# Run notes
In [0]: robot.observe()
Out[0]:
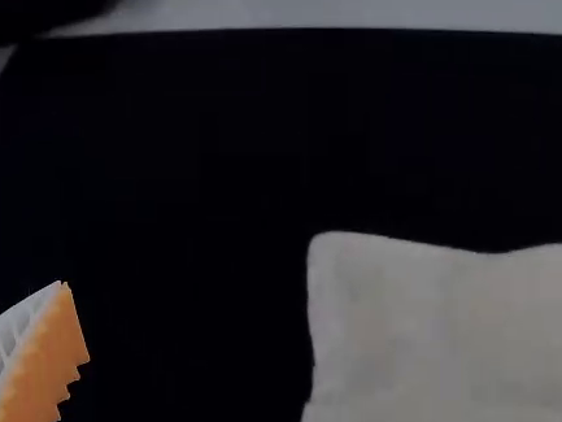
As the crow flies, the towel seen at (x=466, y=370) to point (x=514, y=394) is 3.2 centimetres.
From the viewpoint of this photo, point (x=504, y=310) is 43.6 centimetres away.
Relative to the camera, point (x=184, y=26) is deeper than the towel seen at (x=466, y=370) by 41.6 centimetres.
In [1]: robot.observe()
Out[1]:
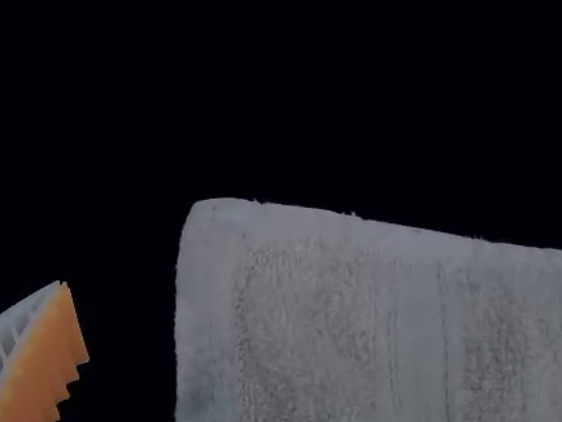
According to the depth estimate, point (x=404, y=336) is 20.4 centimetres from the camera.
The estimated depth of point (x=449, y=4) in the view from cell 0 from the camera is 87.0 centimetres.
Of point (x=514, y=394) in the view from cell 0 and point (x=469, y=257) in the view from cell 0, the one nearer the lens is point (x=514, y=394) in the view from cell 0.
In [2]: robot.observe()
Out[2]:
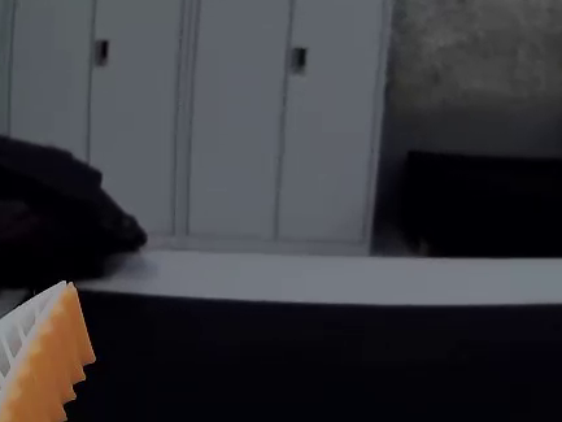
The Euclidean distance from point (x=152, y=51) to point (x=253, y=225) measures 103.1 centimetres.
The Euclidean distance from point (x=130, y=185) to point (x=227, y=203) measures 51.8 centimetres.
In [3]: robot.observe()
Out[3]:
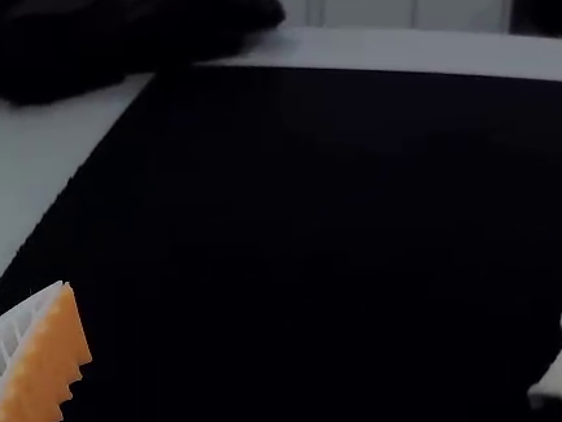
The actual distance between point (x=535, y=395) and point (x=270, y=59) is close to 67.7 centimetres.
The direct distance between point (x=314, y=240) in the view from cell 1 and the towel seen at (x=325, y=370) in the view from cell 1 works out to 4.1 centimetres.
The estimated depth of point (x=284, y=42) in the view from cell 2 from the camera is 343.6 centimetres.
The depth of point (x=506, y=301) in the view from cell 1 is 21.3 centimetres.
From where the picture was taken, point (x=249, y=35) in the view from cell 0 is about 75.7 centimetres away.
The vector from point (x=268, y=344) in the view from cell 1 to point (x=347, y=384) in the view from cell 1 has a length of 2.5 centimetres.
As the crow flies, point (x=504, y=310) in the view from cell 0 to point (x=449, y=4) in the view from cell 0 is 55.0 centimetres.
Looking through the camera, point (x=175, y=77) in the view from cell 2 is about 346.5 centimetres away.
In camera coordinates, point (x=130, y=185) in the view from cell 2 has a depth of 360.1 centimetres.
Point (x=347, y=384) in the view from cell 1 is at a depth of 19.5 centimetres.
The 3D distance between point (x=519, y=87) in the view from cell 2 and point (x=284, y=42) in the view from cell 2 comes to 156.9 centimetres.
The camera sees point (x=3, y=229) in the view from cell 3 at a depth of 56.9 centimetres.
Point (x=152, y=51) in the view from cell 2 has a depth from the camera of 342.4 centimetres.
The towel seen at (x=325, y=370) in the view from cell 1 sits 19.6 centimetres from the camera.
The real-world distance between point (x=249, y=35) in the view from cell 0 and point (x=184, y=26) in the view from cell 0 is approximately 10.3 centimetres.
